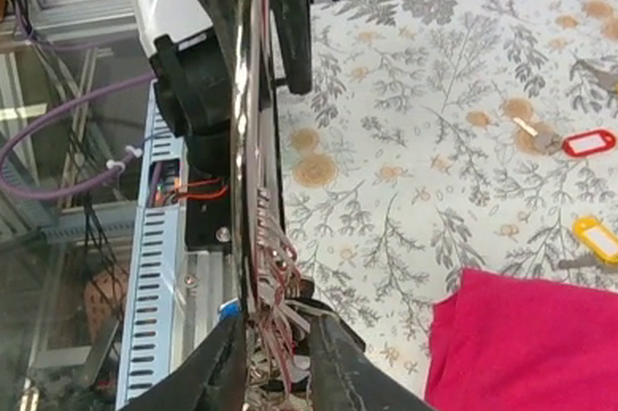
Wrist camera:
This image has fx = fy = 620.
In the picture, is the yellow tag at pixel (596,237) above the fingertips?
yes

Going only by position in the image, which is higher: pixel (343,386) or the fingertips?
the fingertips

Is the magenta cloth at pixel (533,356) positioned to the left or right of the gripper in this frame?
right

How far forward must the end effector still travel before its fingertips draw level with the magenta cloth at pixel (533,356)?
13.4cm

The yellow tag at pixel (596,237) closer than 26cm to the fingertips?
no

